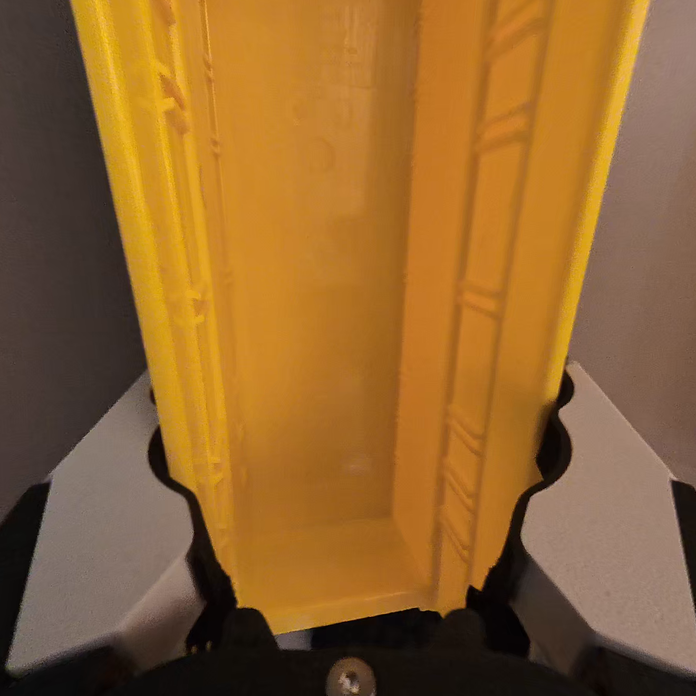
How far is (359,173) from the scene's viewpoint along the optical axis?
0.174 m

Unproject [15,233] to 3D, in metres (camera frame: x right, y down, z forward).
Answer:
(-0.120, -0.040, 0.165)

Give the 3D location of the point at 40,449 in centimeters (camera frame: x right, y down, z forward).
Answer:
(-13.1, 4.5, 18.5)

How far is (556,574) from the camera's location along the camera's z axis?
61 mm

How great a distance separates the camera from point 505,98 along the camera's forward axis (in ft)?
0.397

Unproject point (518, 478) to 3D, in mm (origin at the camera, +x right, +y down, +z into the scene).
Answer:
(49, 38, 116)

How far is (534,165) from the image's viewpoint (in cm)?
11.0

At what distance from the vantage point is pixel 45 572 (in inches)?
2.59

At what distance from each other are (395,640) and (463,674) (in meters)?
0.225

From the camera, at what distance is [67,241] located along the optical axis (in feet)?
0.552

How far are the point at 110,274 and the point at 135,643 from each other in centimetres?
14.8

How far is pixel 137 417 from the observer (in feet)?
0.333

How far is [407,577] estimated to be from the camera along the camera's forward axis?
0.179m

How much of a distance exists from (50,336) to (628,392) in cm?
28.9

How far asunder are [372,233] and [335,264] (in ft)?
0.065

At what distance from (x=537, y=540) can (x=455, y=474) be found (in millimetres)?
84

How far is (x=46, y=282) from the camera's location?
17.0 centimetres
